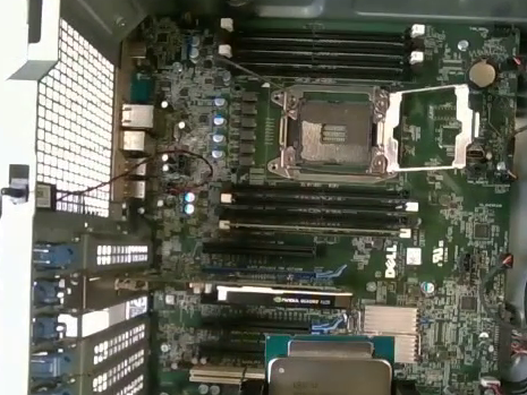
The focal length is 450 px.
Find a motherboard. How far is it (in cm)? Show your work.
Position in the image: (330, 187)
Edge pixels: (147, 214), (508, 218)
Size in the image = √((508 - 147)² + (218 - 214)²) = 361 px
True size ≈ 29.1 cm
Depth = focal length · true size / size in the image = 450 · 29.1 / 361 = 36.3 cm
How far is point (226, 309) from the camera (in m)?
0.36
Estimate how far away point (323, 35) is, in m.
0.35
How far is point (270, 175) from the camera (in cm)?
36.0
